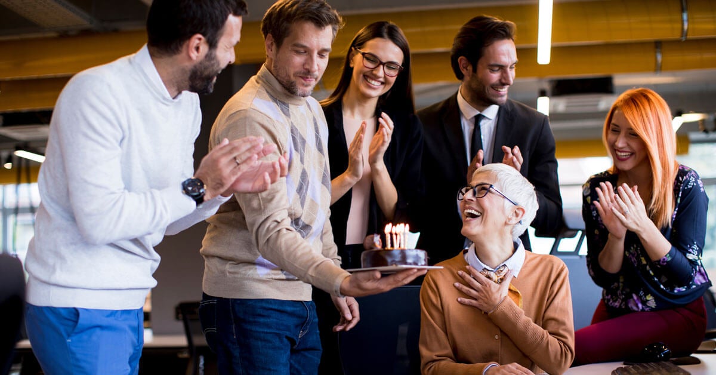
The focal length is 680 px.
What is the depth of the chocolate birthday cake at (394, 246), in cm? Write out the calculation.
Edges: (361, 255), (426, 255)
Physical size ≈ 16.1 cm
Size in the image = 426 − 361 = 65 px
Depth = focal length × physical size / size in the image = 680 × 16.1 / 65 = 168.4 cm
